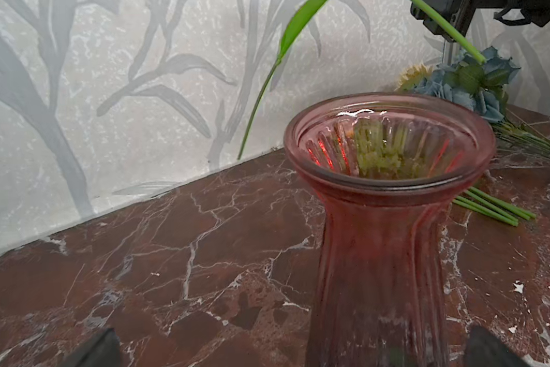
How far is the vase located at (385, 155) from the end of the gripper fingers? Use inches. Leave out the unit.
5
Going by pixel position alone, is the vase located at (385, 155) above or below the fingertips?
above
